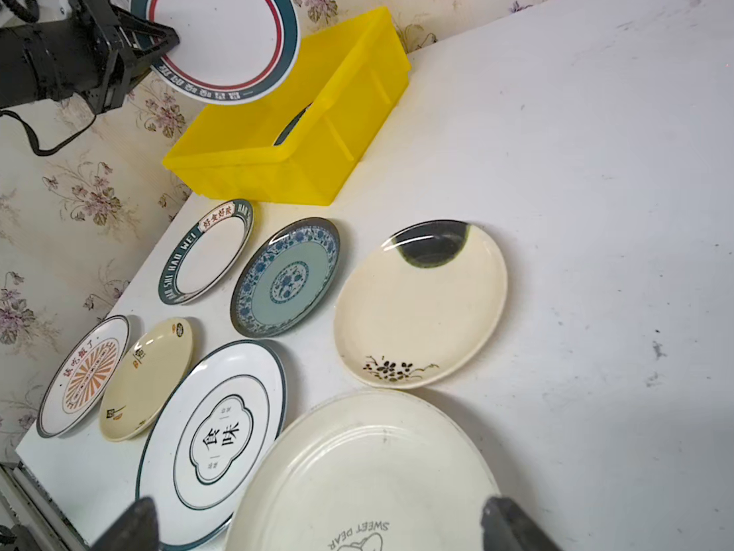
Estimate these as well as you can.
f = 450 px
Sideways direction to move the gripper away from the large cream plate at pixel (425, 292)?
left
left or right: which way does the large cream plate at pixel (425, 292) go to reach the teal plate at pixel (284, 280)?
left
